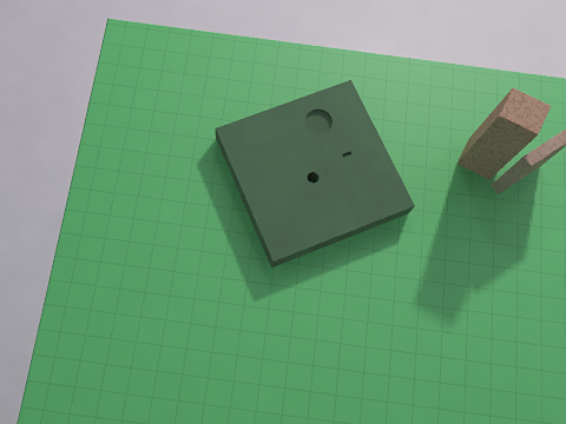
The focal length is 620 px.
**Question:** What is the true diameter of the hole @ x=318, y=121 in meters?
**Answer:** 0.031

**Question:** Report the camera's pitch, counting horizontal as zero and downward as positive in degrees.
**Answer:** 71

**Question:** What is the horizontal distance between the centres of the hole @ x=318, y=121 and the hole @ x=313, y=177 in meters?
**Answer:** 0.069

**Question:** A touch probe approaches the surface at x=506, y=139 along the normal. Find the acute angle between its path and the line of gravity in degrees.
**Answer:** 90

